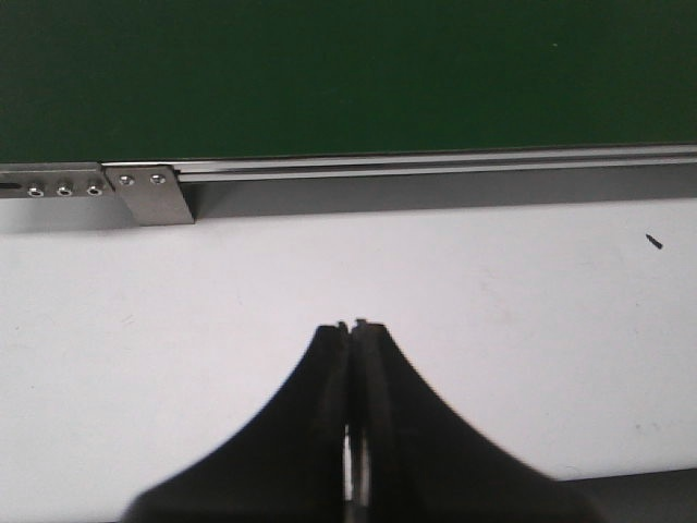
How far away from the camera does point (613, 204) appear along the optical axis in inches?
14.56

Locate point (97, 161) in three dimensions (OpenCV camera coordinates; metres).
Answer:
(-0.129, -0.039, 0.275)

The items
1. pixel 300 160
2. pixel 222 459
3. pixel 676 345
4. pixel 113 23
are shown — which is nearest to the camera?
pixel 222 459

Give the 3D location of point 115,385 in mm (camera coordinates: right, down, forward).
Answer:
(-130, 82, 300)

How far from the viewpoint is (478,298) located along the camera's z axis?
0.336 m

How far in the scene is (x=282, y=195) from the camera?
0.354 metres

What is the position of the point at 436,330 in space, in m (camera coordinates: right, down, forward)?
(0.053, 0.057, 0.326)

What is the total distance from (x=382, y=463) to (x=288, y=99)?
256 mm

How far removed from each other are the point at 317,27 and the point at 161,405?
0.234m

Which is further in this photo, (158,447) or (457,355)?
(457,355)

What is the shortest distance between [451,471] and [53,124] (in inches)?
11.35

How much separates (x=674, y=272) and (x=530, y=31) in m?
0.182

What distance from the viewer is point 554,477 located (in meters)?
0.292

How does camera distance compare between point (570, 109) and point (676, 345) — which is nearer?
point (570, 109)

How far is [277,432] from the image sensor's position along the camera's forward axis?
0.245ft

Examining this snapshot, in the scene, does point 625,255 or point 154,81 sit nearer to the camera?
point 154,81

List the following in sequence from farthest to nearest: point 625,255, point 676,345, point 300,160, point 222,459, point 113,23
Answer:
point 625,255 → point 676,345 → point 113,23 → point 300,160 → point 222,459

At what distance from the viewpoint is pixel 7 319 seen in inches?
12.18

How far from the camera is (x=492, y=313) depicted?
13.09 inches

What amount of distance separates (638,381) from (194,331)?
10.48 inches

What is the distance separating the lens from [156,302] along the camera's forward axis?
1.050 feet

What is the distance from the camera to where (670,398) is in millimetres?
319

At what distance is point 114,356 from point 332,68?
0.679 feet
